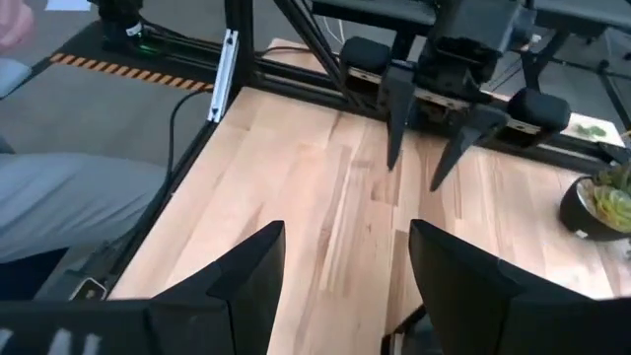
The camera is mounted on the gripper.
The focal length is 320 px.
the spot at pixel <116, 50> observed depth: 60.5 centimetres
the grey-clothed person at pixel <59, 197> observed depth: 53.1 centimetres
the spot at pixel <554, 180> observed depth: 56.0 centimetres
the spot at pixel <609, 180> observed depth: 46.3 centimetres
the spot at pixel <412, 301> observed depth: 39.7 centimetres
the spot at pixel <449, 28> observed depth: 23.7 centimetres
